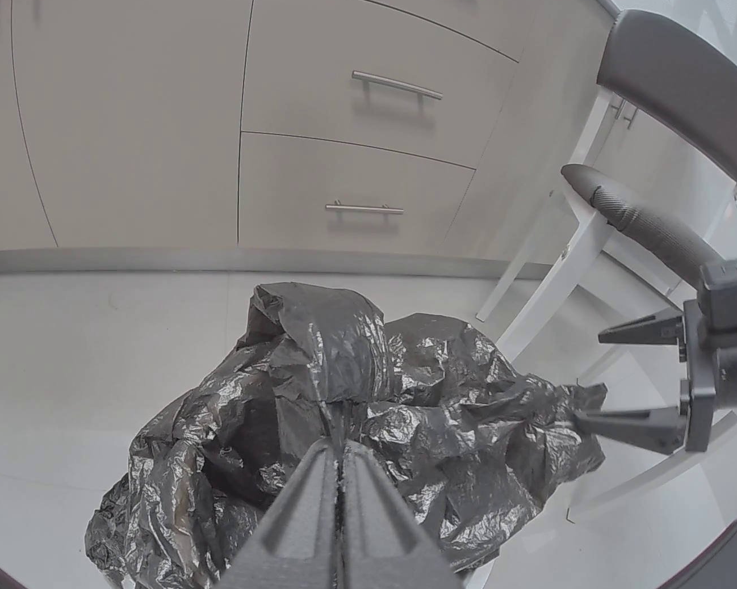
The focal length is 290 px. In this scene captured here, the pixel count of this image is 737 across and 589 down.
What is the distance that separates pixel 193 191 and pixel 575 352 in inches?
40.88

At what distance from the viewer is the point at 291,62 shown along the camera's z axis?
1.115 feet

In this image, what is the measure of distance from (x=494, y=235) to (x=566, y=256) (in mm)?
492

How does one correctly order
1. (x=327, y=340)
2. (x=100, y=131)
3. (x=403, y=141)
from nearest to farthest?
(x=327, y=340)
(x=100, y=131)
(x=403, y=141)

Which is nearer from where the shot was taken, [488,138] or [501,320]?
[488,138]

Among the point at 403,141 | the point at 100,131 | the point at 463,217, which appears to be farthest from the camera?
the point at 463,217

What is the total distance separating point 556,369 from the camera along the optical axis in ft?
2.31

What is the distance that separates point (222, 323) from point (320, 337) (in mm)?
514

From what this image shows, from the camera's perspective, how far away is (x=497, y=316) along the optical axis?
789mm

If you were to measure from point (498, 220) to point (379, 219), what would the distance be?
319 millimetres

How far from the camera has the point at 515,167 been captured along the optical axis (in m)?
0.59

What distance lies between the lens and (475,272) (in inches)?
34.49

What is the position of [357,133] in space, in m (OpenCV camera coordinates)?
(-0.013, -0.267, 0.449)

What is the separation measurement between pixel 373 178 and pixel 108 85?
0.46m

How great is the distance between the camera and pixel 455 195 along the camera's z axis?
0.60 m

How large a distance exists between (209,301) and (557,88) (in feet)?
2.78

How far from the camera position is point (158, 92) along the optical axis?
0.30m

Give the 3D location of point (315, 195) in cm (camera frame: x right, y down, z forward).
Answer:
(-9.3, -17.9, 50.8)

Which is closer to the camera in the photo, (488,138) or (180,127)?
(180,127)

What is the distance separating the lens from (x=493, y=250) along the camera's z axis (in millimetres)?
762

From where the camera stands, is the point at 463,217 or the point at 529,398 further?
the point at 463,217

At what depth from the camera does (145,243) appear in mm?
453

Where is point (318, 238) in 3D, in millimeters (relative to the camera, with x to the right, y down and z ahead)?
(-98, -112, 575)
